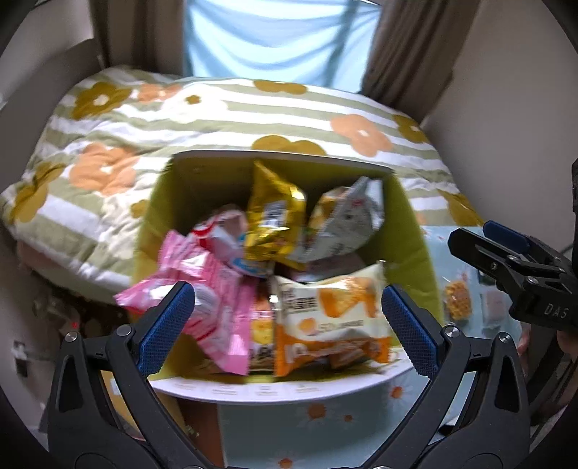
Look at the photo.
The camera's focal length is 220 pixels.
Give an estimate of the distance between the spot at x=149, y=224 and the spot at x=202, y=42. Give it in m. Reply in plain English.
Straight-line distance, the spot at x=149, y=224 to the spot at x=202, y=42: 1.446 m.
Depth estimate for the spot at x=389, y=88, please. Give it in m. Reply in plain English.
The estimated depth of the spot at x=389, y=88 from the camera is 1.238 m.
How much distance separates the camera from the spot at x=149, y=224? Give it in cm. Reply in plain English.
The camera is separated from the spot at x=149, y=224 by 21.8 cm.
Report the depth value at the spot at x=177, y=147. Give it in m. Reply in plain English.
The spot at x=177, y=147 lies at roughly 0.741 m from the camera.
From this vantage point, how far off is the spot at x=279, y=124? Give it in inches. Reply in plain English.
In camera coordinates, the spot at x=279, y=124 has a depth of 35.6 in.
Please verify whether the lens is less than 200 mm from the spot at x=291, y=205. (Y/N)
N
